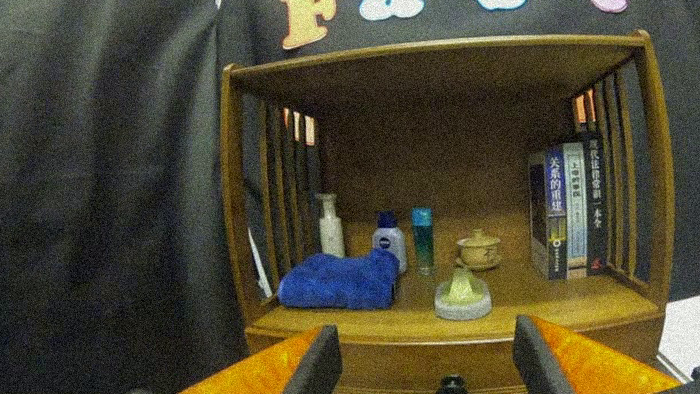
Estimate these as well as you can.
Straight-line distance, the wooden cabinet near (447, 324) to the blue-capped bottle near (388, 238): 30.6 cm.
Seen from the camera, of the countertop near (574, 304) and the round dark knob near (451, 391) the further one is the countertop.
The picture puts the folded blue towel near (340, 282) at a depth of 53.8 cm.
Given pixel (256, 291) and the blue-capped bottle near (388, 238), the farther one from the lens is the blue-capped bottle near (388, 238).
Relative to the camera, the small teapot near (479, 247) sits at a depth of 67.3 cm.
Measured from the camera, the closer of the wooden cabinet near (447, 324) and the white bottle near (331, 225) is the wooden cabinet.
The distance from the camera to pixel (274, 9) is 137.0 cm.
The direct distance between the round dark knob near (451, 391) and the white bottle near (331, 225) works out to 45.7 cm.
